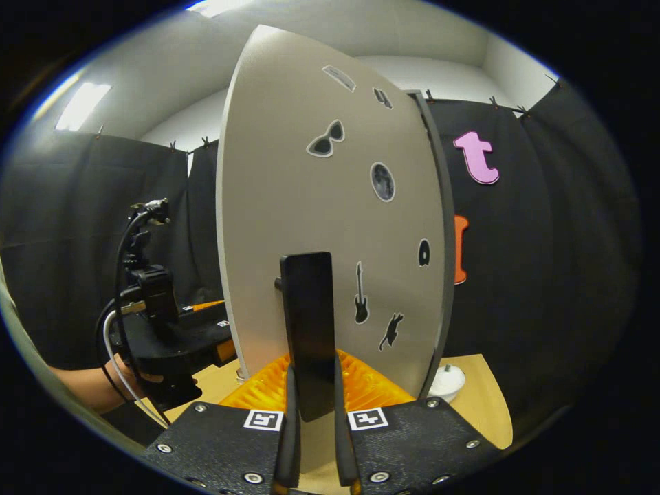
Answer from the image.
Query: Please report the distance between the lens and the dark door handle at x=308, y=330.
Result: About 10.5 cm
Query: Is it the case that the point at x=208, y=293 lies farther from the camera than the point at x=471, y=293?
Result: Yes
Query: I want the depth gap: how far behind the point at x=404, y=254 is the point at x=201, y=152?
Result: About 77.6 cm
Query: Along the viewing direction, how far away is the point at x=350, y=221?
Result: About 16.8 cm
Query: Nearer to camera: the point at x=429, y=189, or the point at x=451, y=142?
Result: The point at x=429, y=189
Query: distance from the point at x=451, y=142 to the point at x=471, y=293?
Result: About 68.6 cm
